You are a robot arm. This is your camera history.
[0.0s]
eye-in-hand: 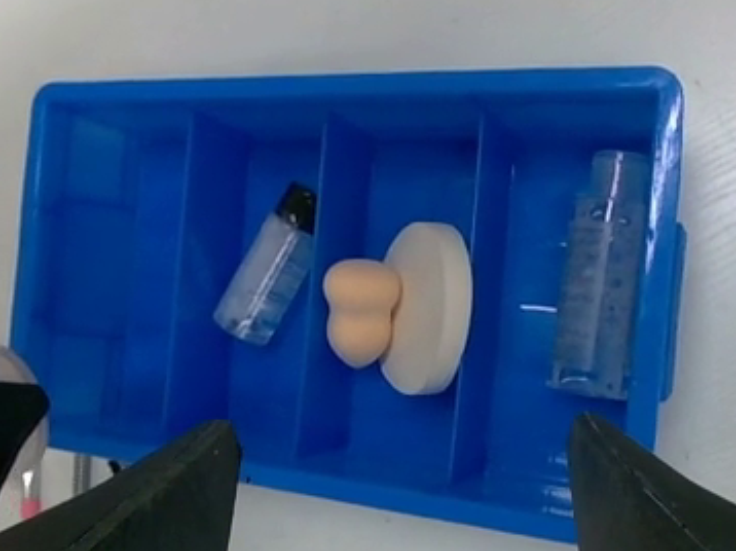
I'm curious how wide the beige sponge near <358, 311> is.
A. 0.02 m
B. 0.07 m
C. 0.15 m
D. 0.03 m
D
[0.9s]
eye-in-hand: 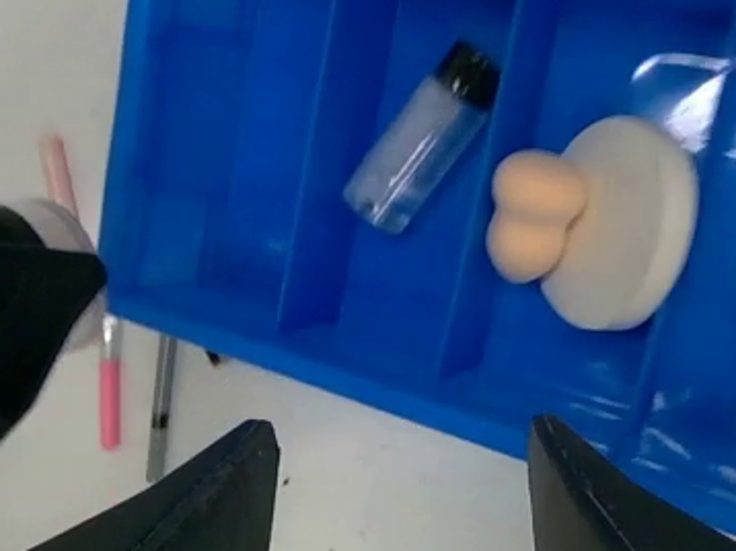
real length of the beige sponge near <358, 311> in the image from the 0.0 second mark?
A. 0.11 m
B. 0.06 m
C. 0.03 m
B
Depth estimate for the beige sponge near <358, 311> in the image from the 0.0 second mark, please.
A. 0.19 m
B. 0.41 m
B
